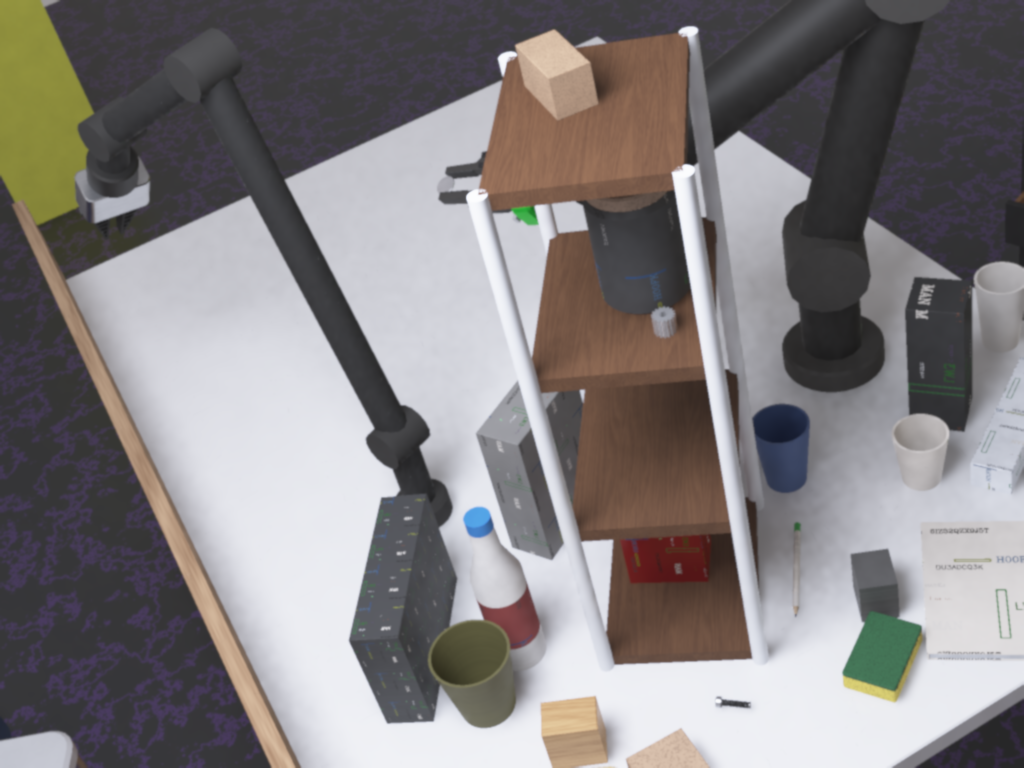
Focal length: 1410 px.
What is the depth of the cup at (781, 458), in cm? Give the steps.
Physical span ≈ 10.9 cm
Edges: (781, 404), (781, 492)
Apparent span = 492 − 404 = 88 px
Distance from the camera = focal length × physical span ÷ apparent span = 1410 × 10.9 ÷ 88 = 174.6 cm
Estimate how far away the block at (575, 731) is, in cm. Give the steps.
Physical span ≈ 6.7 cm
Edges: (541, 736), (605, 728)
Apparent span = √((605 − 541)² + (736 − 728)²) = 64 px
Distance from the camera = focal length × physical span ÷ apparent span = 1410 × 6.7 ÷ 64 = 147.6 cm
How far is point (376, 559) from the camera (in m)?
1.588
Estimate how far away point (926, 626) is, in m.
1.539
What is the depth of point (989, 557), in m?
1.588
